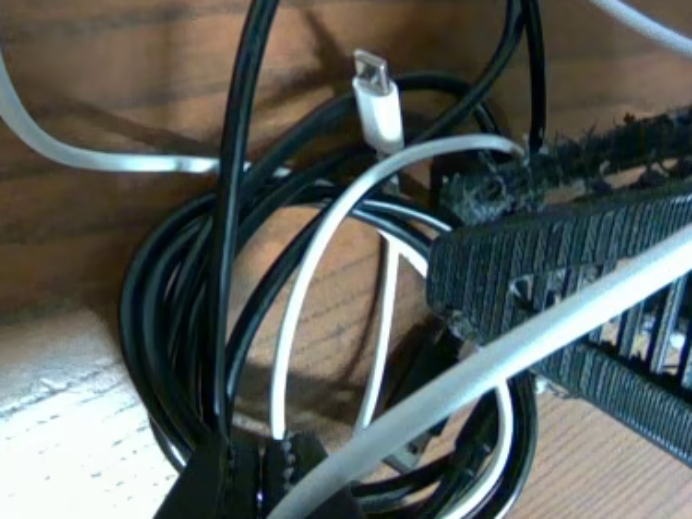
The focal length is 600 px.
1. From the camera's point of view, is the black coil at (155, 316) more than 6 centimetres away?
Yes.
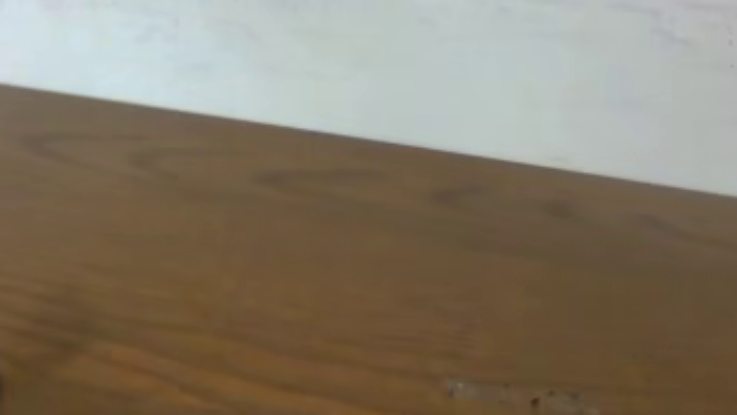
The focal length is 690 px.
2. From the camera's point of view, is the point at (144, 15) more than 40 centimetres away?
Yes.
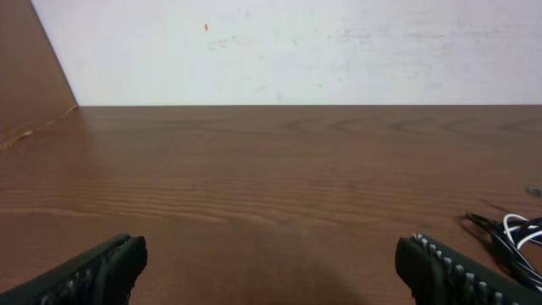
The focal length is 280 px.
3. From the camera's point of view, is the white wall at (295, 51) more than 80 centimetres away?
No.
